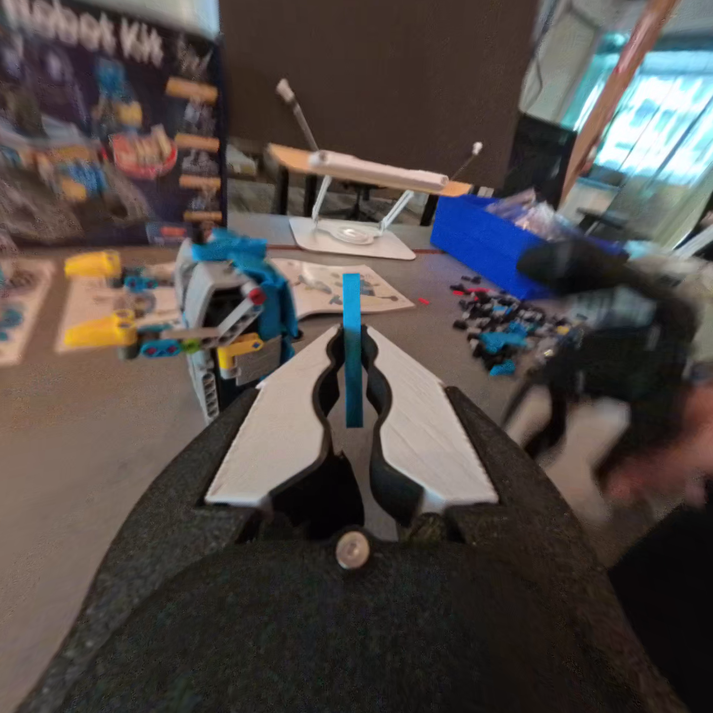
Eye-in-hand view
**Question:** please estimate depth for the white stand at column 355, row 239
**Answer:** 56.5 centimeters from the camera.

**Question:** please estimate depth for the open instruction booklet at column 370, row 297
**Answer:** 41.3 centimeters from the camera.

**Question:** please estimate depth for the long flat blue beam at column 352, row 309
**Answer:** 13.8 centimeters from the camera.

